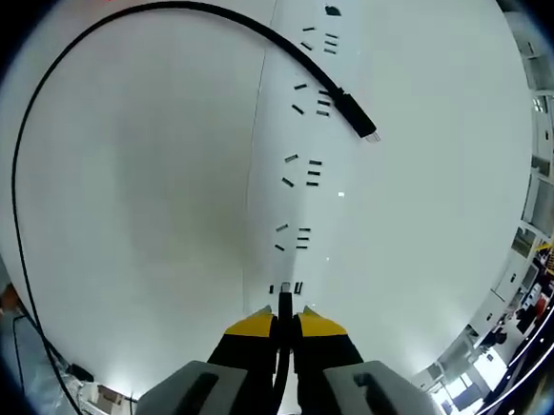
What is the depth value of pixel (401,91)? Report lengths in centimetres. Maybe 10.2 centimetres.
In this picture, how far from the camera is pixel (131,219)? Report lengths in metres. 0.107 metres.
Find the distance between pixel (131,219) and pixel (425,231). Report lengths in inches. roughly 9.1 inches
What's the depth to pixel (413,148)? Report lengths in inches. Roughly 4.6 inches.
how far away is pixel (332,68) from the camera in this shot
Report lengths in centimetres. Its depth is about 9.4 centimetres.
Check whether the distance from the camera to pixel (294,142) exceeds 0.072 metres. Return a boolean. true
